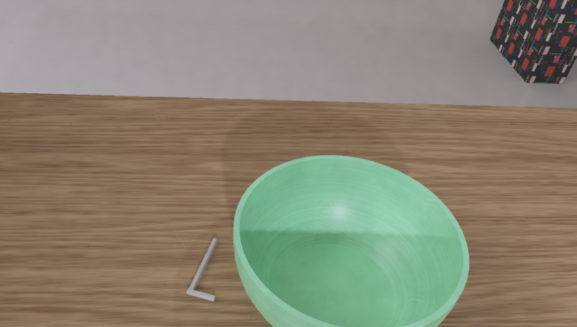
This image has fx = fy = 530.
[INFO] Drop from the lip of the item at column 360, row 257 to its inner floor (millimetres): 81 mm
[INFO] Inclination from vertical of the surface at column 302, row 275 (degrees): 90 deg
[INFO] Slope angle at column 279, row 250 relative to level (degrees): 43 deg
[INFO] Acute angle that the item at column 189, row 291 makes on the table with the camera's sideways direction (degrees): 76 deg
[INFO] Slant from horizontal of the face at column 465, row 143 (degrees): 0 deg
